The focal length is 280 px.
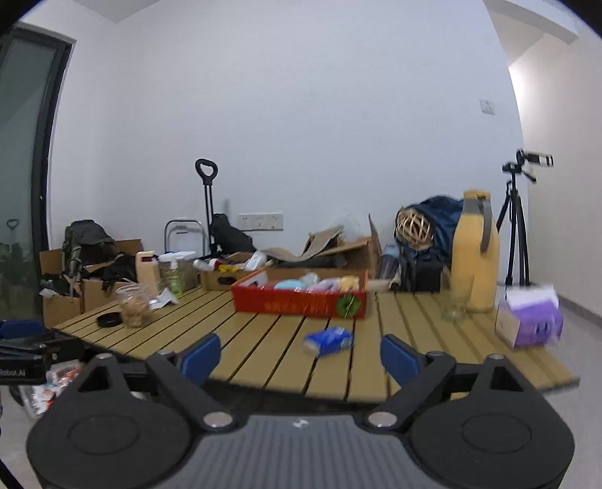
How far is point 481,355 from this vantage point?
414 mm

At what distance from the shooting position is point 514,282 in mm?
1218

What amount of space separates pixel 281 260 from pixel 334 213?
0.50m

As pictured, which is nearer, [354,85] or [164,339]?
[164,339]

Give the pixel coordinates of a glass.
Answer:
(453, 301)

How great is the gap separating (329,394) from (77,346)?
31.4 cm

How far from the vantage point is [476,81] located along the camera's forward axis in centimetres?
106.9

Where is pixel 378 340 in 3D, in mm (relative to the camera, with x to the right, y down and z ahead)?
(148, 135, 521)

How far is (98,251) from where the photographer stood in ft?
4.77

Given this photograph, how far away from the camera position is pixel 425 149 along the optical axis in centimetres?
122.9

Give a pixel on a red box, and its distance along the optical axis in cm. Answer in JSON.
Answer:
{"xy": [298, 301], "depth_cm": 64.3}

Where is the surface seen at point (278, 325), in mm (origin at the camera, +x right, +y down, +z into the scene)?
(-52, 120, 608)

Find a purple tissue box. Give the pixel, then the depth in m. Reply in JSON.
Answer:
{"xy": [528, 319], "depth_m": 0.391}

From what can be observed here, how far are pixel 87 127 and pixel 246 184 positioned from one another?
1498mm

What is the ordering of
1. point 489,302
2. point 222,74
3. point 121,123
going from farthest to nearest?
1. point 121,123
2. point 222,74
3. point 489,302

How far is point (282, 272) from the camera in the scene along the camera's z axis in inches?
34.67

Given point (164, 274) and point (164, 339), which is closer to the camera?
point (164, 339)

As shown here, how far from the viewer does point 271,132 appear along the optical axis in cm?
135.9

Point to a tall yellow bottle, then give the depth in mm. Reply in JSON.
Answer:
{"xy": [475, 256], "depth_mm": 601}

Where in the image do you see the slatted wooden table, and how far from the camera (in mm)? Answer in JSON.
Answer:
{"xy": [263, 338], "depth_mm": 554}

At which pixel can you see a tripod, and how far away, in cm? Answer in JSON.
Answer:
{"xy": [515, 225], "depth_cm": 96.0}

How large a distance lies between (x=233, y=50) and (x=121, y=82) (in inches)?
38.24

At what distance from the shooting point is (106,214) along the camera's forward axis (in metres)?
1.64
